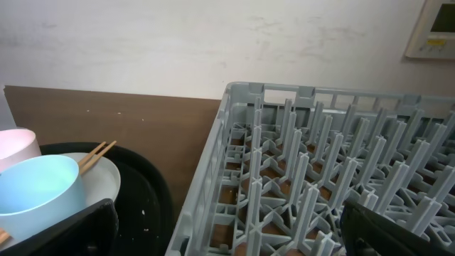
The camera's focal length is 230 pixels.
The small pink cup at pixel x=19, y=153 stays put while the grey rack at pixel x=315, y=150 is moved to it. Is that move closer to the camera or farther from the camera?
closer
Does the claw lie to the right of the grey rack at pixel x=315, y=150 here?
no
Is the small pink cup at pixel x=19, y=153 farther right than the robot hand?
no
